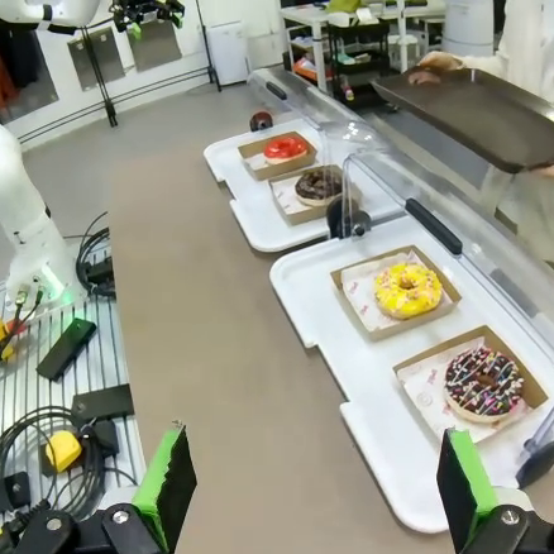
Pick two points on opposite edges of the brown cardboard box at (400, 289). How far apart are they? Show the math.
Physical span ≈ 14.9 cm
Edges: (347, 309), (443, 273)
Span in pixels = √((443 - 347)² + (309 - 273)²) = 103 px
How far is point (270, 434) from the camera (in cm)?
53.9
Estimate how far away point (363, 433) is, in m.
0.50
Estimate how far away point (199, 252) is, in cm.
79.3
